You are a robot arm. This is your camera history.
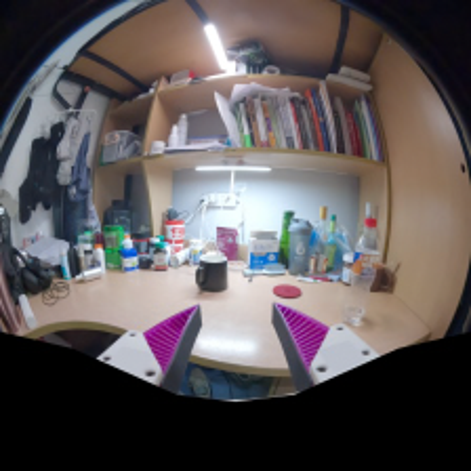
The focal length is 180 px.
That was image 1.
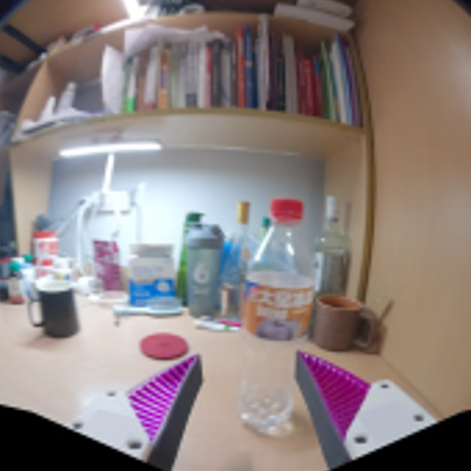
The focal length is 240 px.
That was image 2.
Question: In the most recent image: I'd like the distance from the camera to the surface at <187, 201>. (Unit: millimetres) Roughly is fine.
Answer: 850

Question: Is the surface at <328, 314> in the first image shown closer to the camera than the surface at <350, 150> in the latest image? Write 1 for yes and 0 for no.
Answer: 1

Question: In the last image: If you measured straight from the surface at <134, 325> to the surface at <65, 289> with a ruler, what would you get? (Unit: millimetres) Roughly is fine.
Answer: 180

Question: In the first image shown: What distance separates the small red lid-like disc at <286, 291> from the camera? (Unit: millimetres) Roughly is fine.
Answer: 562

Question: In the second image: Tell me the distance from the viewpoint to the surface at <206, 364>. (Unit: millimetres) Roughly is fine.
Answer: 361

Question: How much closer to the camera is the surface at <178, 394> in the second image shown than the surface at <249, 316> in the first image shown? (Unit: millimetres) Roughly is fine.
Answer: 329

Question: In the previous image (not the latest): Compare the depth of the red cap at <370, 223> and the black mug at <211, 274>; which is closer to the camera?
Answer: red cap

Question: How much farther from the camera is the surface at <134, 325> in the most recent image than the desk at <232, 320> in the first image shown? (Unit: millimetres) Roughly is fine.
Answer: 83

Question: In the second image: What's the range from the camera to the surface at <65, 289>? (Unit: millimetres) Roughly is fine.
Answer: 377

